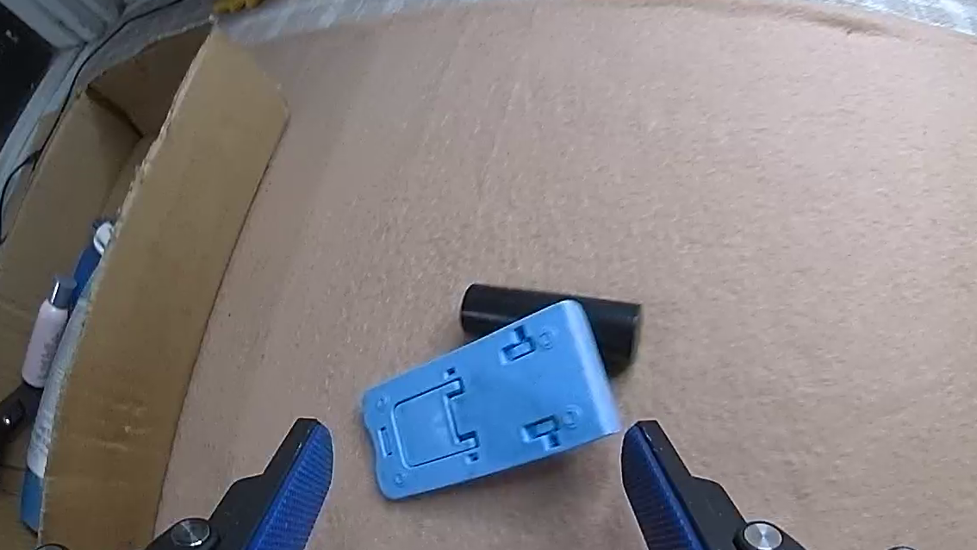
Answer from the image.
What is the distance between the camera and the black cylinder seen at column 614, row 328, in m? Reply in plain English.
Along the camera's viewing axis, the black cylinder seen at column 614, row 328 is 0.139 meters out.
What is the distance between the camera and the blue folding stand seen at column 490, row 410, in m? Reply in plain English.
Along the camera's viewing axis, the blue folding stand seen at column 490, row 410 is 0.142 meters out.
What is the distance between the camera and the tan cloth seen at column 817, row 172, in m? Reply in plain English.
Along the camera's viewing axis, the tan cloth seen at column 817, row 172 is 0.146 meters out.
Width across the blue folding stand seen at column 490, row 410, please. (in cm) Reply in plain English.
The blue folding stand seen at column 490, row 410 is approximately 3.7 centimeters in width.
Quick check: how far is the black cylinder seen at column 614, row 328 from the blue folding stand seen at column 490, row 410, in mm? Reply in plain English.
Going straight from the black cylinder seen at column 614, row 328 to the blue folding stand seen at column 490, row 410 covers 40 millimeters.
